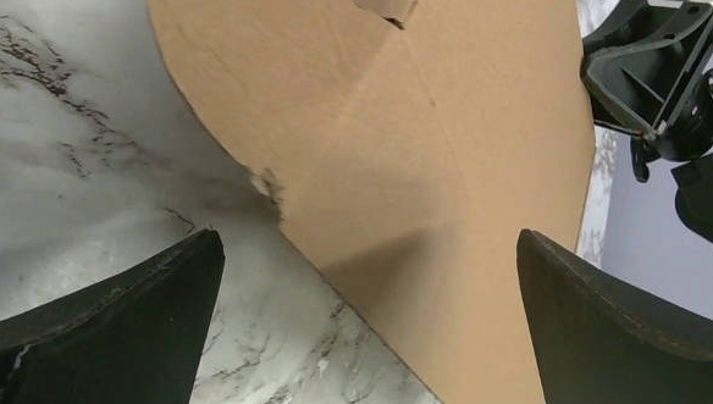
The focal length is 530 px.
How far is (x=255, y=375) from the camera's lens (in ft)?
0.735

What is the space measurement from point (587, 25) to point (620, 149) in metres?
0.281

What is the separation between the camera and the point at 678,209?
417 mm

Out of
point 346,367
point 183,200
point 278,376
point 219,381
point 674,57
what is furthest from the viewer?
point 674,57

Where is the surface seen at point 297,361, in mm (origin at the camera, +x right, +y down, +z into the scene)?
(-26, 72, 245)

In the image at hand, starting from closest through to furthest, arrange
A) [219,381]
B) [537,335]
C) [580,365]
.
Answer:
[580,365] → [537,335] → [219,381]

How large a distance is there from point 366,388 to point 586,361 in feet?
0.699

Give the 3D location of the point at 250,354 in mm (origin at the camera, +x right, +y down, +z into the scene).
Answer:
(-42, 61, 220)

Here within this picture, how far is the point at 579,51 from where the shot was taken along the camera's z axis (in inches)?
12.66

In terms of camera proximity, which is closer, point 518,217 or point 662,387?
point 662,387

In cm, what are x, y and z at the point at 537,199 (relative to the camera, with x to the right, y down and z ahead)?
(9.6, -0.1, 27.3)

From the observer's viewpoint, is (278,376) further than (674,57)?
No

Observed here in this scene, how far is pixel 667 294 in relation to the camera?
73.0 centimetres

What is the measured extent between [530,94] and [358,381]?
0.173 m

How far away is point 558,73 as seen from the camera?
283 millimetres

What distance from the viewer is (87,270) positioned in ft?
0.528

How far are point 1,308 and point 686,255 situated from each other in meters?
0.795

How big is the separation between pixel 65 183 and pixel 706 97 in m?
0.426

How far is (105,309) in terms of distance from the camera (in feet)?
0.307

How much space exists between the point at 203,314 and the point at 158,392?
28 mm

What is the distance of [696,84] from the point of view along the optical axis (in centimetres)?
36.9

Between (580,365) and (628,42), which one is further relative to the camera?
(628,42)

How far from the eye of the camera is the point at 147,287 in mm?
107
